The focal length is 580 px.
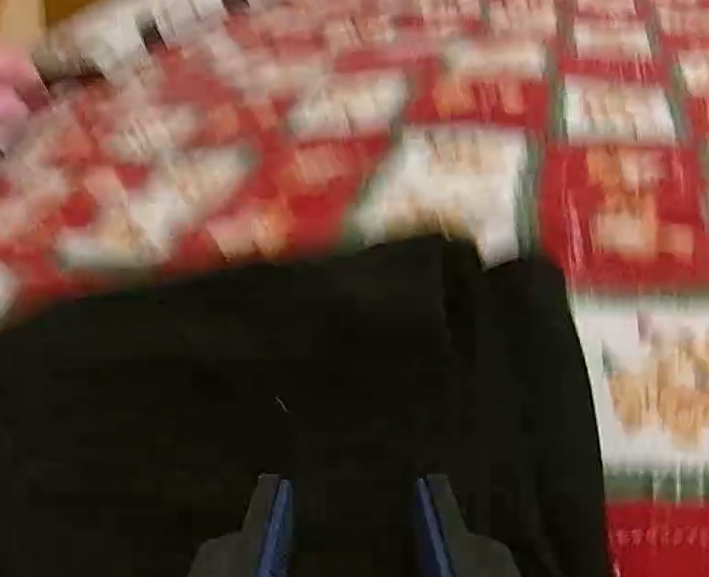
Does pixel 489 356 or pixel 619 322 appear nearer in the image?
pixel 489 356

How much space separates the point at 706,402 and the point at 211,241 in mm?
248

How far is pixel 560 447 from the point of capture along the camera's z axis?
127mm

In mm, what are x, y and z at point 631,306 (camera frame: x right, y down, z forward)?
(106, 5, 203)

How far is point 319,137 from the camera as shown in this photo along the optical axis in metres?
0.391

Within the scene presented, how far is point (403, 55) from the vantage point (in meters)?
0.528

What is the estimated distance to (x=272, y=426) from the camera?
0.451 feet

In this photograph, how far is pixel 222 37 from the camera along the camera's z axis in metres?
0.914

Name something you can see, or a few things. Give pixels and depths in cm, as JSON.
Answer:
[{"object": "pants", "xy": [248, 374], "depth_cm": 15.1}]

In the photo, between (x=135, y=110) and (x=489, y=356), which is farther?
(x=135, y=110)

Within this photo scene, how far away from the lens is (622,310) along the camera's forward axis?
0.202 metres

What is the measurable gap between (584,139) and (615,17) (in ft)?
1.203

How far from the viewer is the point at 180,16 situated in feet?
3.155

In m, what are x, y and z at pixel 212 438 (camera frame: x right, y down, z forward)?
(-0.036, 0.038, 0.140)

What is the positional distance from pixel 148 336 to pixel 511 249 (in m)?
0.155

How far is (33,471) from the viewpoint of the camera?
0.484ft

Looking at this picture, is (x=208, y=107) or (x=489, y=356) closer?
(x=489, y=356)

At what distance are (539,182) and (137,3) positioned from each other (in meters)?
0.939
